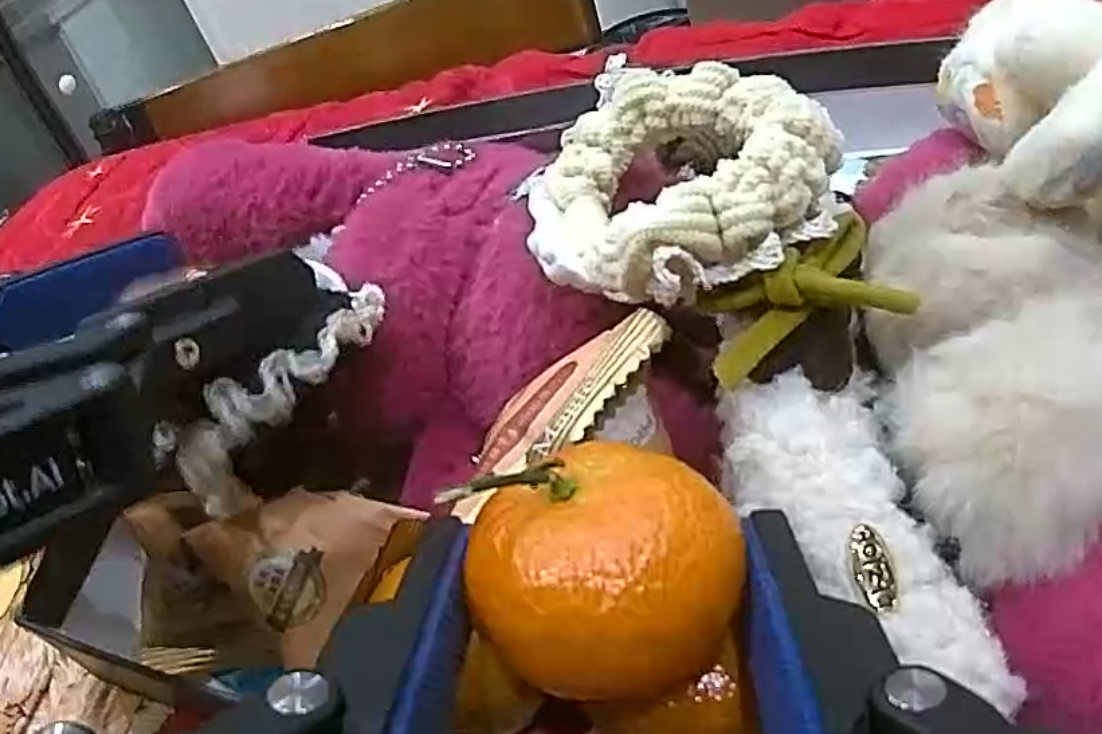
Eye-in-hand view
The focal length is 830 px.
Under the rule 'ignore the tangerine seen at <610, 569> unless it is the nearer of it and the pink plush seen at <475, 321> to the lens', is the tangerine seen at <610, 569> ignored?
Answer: no
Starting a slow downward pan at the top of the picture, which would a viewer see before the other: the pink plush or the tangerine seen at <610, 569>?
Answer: the pink plush
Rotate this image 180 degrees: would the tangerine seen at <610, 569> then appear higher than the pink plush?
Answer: yes
